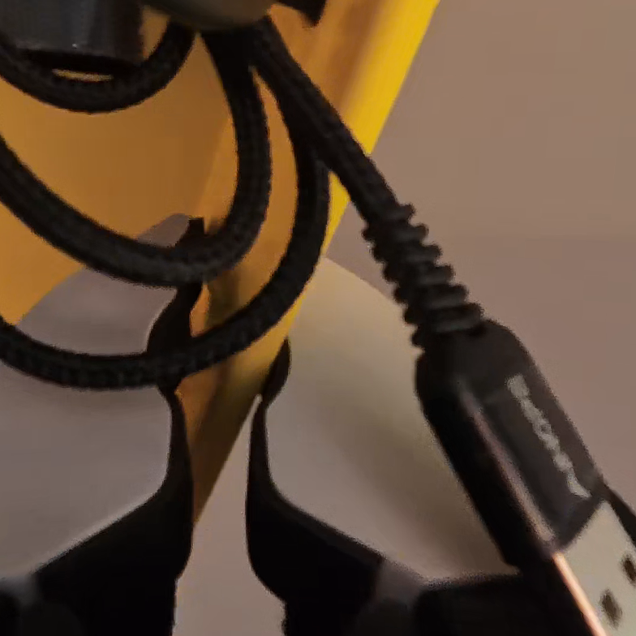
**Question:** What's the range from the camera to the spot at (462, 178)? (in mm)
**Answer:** 187 mm

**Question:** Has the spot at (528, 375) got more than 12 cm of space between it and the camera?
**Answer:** no

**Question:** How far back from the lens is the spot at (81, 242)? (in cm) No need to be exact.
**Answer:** 7 cm

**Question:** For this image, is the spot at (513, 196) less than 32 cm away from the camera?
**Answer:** yes

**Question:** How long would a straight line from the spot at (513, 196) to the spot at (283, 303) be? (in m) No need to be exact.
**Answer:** 0.13 m

